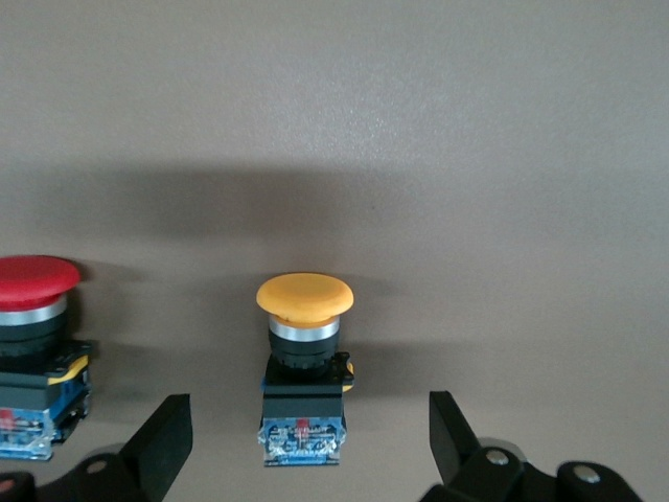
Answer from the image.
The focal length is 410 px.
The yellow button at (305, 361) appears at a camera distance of 16.7cm.
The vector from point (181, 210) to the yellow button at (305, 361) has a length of 8.2cm.
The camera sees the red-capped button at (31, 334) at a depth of 15.7cm.
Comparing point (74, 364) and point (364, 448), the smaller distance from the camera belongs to point (74, 364).
